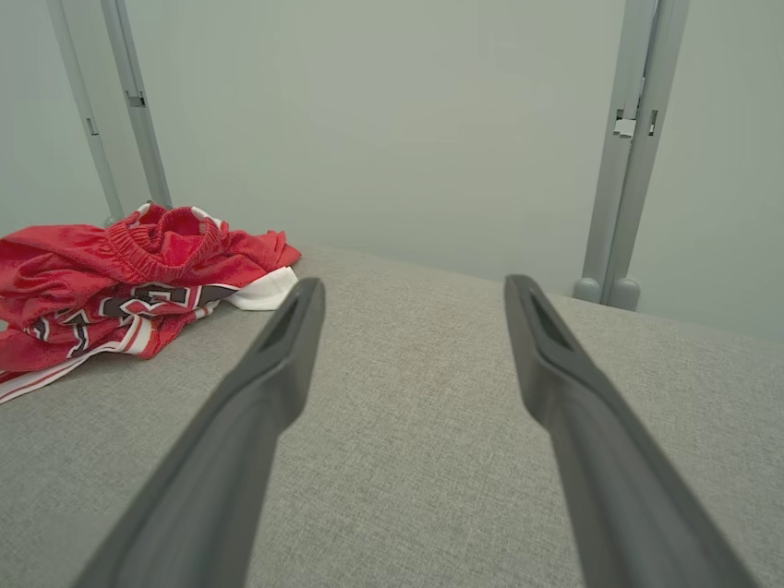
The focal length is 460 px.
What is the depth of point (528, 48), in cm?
62.1
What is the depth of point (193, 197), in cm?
102.5
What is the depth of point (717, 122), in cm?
57.4
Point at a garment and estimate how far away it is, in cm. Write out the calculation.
Pixel: (83, 292)
Opposite edges: (33, 226), (86, 360)
Apparent size = √((86 - 33)² + (360 - 226)²) = 144 px
Real size ≈ 10.8 cm
Distance from the camera = focal length · real size / apparent size = 460 · 10.8 / 144 = 34.5 cm
